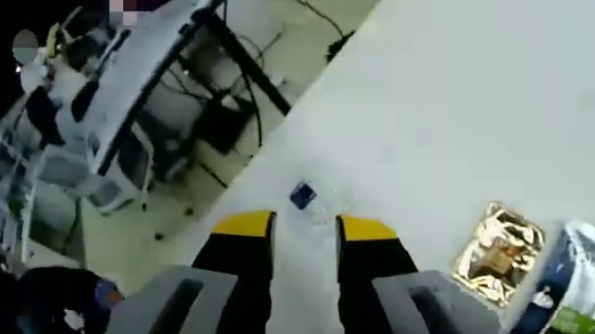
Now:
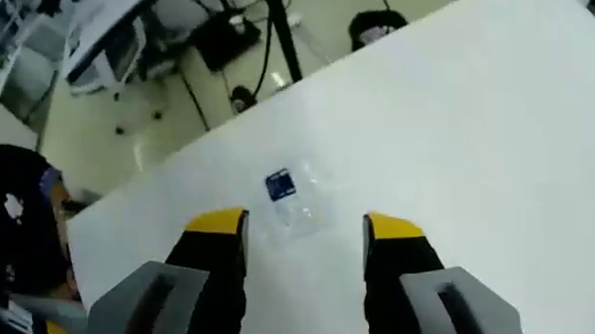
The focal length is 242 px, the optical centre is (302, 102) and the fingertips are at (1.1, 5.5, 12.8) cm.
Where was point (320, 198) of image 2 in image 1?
[339, 192]
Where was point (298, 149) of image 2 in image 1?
[309, 164]
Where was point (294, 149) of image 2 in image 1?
[306, 165]
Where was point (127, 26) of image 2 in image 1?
[130, 133]
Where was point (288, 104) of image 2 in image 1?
[290, 131]
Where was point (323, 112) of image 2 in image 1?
[318, 125]
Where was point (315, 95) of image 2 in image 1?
[310, 115]
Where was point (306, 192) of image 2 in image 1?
[326, 193]
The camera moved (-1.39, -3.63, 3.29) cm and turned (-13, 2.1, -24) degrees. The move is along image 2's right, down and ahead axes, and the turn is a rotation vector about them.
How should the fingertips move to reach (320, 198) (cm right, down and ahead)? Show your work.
Same point in image 1: (339, 192)
Lens distortion: small
Without the rotation = (339, 192) rotated by (13, -2.1, 24) degrees = (302, 140)
Shift in y = 140 - 198 = -58 px
Pixels from centre = 140 - 102 = 38 px
Depth = (focal length * move down - pixels from centre * move ahead) / shift = (242 * (-3.63) - 38 * 3.29) / (-58) = (-878.46 - 125.02) / (-58) = -1003.48 / (-58) = 17.3 cm
Right of the camera: about 1.4 cm
Down from the camera: about 7.3 cm
Offset = (right, down, depth) - fingertips = (1.4, 7.3, 17.3) - (1.1, 5.5, 12.8) = (0.3, 1.8, 4.5) cm
Between the fingers? no
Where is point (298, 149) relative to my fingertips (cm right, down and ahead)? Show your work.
Same point in image 1: (309, 164)
Lens distortion: small
Without the rotation = (309, 164) rotated by (13, -2.1, 24) degrees = (286, 105)
Shift in y = 105 - 149 = -44 px
Pixels from centre = 105 - 102 = 3 px
Depth = (focal length * move down - pixels from centre * move ahead) / shift = (242 * (-3.63) - 3 * 3.29) / (-44) = (-878.46 - 9.87) / (-44) = -888.33 / (-44) = 20.2 cm
Right of the camera = (x - centre x) * depth / focal length = (298 - 302) * 20.2 / 242 = -0.3 cm
Down from the camera = (y - centre y) * depth / focal length = (149 - 102) * 20.2 / 242 = 3.9 cm
Offset = (right, down, depth) - fingertips = (-0.3, 3.9, 20.2) - (1.1, 5.5, 12.8) = (-1.4, -1.6, 7.4) cm
Between the fingers? no
